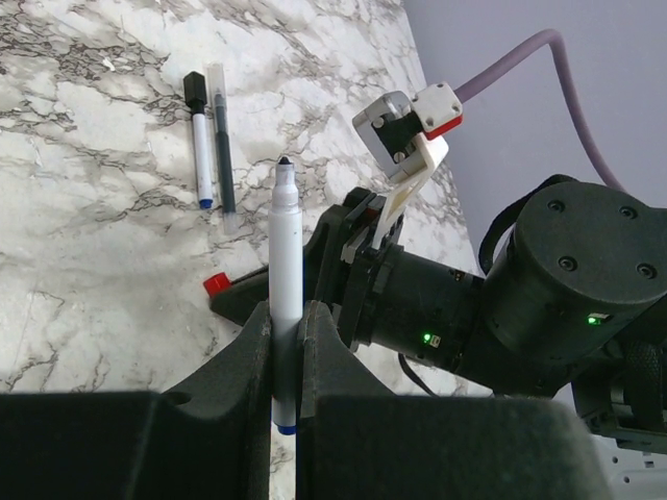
<question>I need to know which is nearer the camera, the spot at column 158, row 85 or the spot at column 414, row 108.
A. the spot at column 158, row 85
B. the spot at column 414, row 108</question>
<answer>B</answer>
<question>Estimate depth: the black cap near column 194, row 90.
A. 0.328 metres
B. 0.478 metres</question>
<answer>A</answer>
<question>camera to the white pen near column 285, row 245 distance pls
A. 0.114 metres
B. 0.068 metres
C. 0.327 metres
D. 0.193 metres</question>
<answer>A</answer>
<question>the depth at the spot at column 460, row 267?
A. 0.729 metres
B. 0.491 metres</question>
<answer>A</answer>
<question>Identify whichever of the spot at column 431, row 213 and the spot at column 81, row 178 lies farther from the camera.
A. the spot at column 81, row 178
B. the spot at column 431, row 213</question>
<answer>B</answer>
<question>As seen in the photo, which lies farther from the camera: the spot at column 197, row 249 or the spot at column 105, row 200?
A. the spot at column 197, row 249
B. the spot at column 105, row 200</question>
<answer>A</answer>
